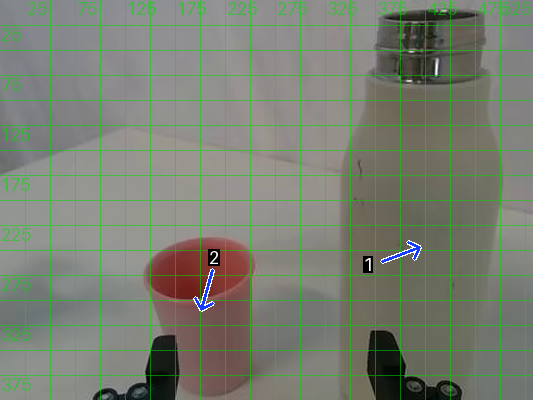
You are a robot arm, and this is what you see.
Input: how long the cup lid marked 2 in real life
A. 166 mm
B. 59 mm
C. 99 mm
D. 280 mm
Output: C
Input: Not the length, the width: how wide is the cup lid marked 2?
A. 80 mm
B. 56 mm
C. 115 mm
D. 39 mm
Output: B
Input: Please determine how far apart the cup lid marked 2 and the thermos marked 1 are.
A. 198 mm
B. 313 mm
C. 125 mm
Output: C
